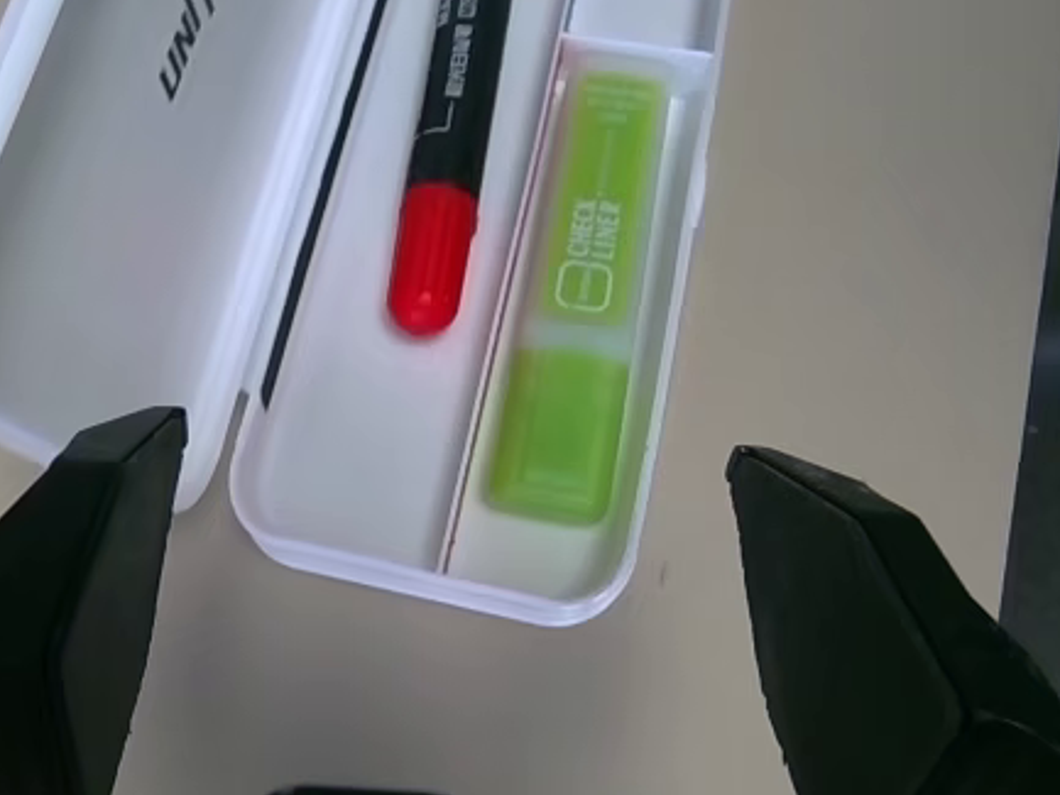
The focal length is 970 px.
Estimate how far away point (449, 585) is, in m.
0.199
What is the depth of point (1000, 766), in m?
0.074
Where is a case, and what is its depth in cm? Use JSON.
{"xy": [160, 221], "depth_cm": 18.5}
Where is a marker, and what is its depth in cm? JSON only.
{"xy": [436, 226], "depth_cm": 22.1}
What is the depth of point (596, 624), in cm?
20.0
